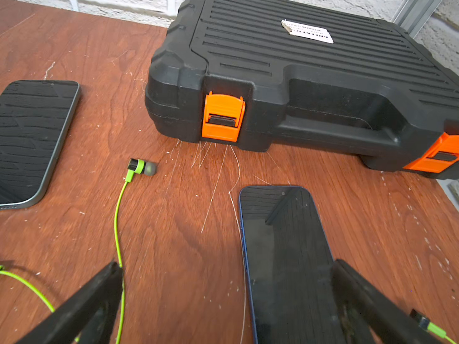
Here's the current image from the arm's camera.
### how much further does the gripper need to advance to be level with the black case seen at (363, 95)
Answer in meters. Round it. Just the number.
0.15

### Lining up with the black case — what's the left/right and up/down move for the gripper in meters? Round it.
right: 0.13; up: 0.04

### What's the remaining forward stroke to the black phone seen at (288, 257) in meters? Round it. Just the number.
0.05

### Left or right: where is the black phone seen at (288, 257) relative to the jaws?
right

